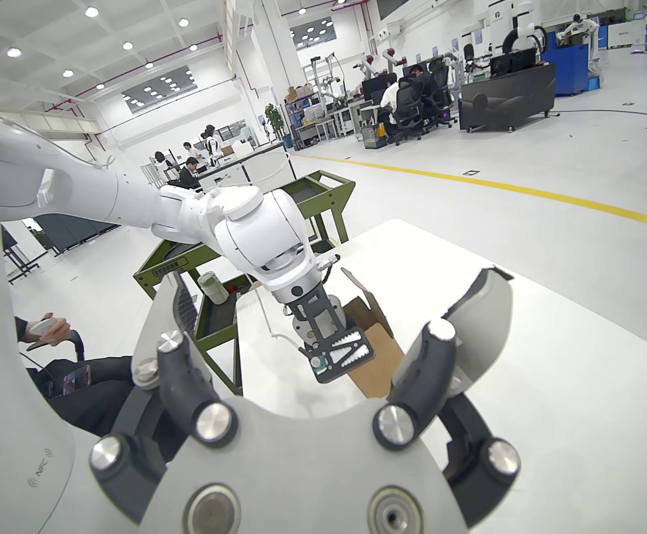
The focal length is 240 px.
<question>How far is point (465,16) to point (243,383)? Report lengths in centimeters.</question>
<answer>749.7 centimeters</answer>
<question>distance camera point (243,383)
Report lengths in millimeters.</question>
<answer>506 millimeters</answer>
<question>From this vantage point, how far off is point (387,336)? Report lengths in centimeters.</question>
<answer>32.6 centimeters</answer>
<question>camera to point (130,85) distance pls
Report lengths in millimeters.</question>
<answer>5502 millimeters</answer>
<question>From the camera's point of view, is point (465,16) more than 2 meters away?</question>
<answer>yes</answer>
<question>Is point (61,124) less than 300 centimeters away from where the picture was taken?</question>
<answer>no</answer>
